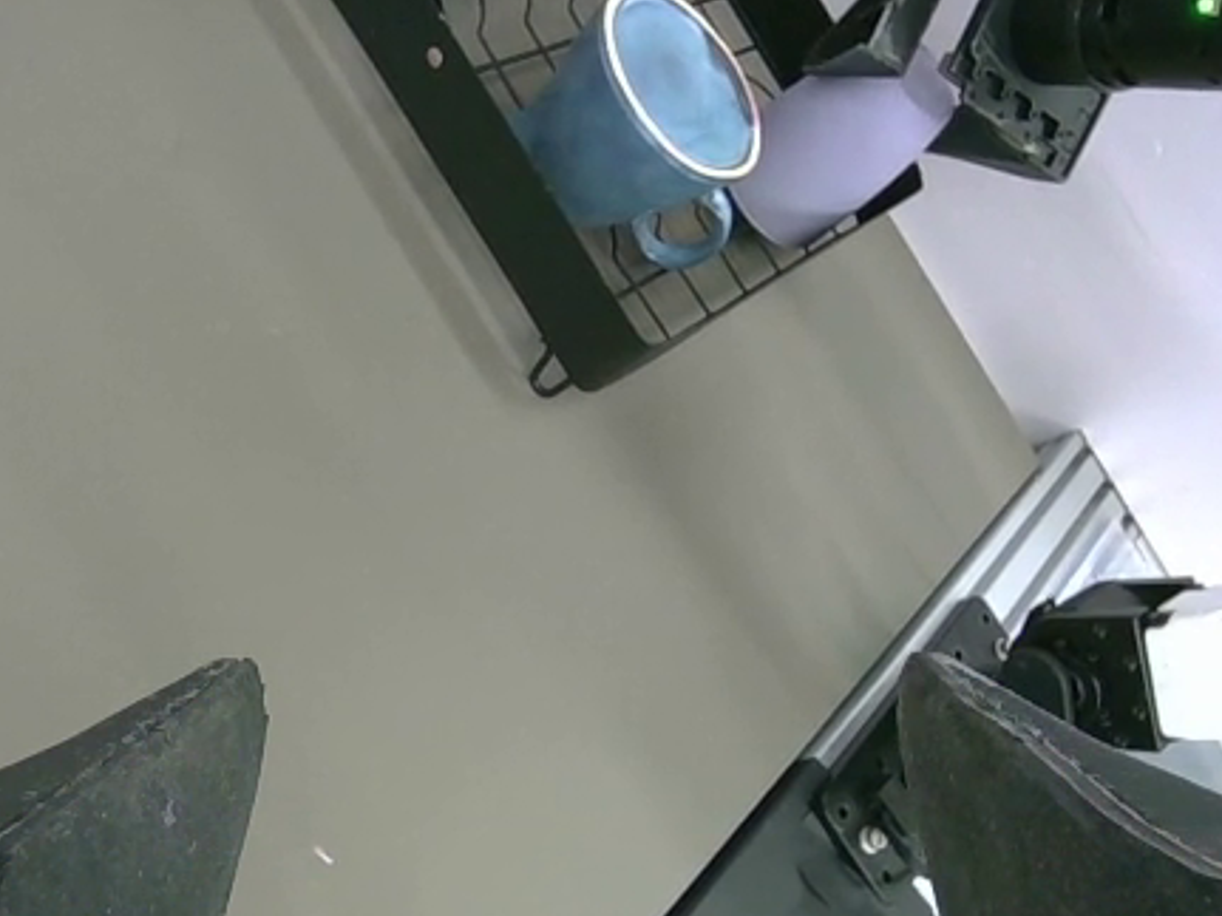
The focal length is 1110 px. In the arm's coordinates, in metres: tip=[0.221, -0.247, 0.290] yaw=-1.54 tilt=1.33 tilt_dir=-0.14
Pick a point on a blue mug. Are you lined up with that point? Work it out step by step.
Blue mug: pixel (642, 129)
Going straight down, the gripper lands at: (116, 873)
Gap right in the picture ≈ 0.135 m
Gap up in the picture ≈ 0.295 m
Picture right, in the arm's axes = (cos(yaw), sin(yaw)) = (cos(-1.54), sin(-1.54)) = (0.031, -1.000)
Picture up, in the arm's axes = (-sin(yaw), cos(yaw)) = (1.000, 0.031)
Move = gap right * picture right + gap up * picture up = 0.135 * (0.031, -1.000) + 0.295 * (1.000, 0.031) = (0.299, -0.126) m
New position = tip + move = (0.221, -0.247) + (0.299, -0.126) = (0.520, -0.373) m
Length of the move = sqrt(0.299^2 + (-0.126)^2) = 0.324 m
Lined up (within 0.02 m)? 0.324 >= 0.02, so no
